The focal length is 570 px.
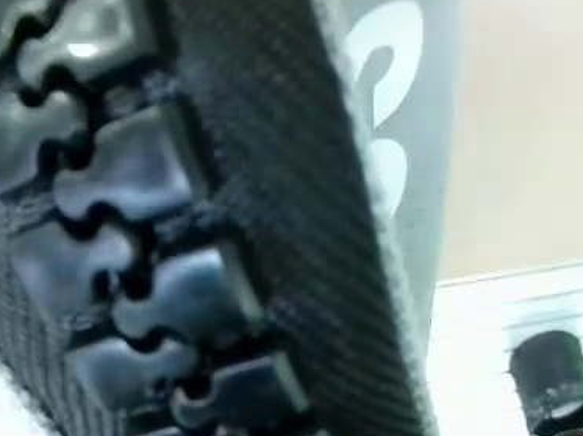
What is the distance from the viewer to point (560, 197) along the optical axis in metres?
0.29

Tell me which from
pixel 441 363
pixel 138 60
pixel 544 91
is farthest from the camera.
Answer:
pixel 441 363

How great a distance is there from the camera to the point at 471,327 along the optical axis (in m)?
0.51

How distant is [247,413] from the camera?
60 millimetres

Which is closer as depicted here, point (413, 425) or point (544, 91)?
point (413, 425)

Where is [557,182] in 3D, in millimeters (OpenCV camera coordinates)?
(146, -22, 291)

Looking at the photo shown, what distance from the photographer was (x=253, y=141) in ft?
0.18

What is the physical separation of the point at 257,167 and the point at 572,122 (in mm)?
269

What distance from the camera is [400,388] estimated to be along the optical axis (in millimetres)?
65

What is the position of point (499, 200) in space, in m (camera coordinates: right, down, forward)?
(0.114, -0.011, 0.300)

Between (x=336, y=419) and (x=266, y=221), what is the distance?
0.03 meters

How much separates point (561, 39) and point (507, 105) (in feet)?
0.15

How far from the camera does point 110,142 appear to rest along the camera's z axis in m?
0.05

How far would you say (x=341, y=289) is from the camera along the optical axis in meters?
0.06

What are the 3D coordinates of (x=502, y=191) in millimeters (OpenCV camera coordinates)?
(115, -16, 297)

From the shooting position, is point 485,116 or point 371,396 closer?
point 371,396

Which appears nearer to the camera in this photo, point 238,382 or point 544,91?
point 238,382

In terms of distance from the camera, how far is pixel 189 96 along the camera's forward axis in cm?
5.5

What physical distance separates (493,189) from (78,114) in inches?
10.88

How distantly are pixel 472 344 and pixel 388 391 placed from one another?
497 millimetres

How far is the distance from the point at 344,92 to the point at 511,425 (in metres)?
0.61

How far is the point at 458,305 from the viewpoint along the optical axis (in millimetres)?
502

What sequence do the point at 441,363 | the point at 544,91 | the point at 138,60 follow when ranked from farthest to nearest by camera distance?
1. the point at 441,363
2. the point at 544,91
3. the point at 138,60
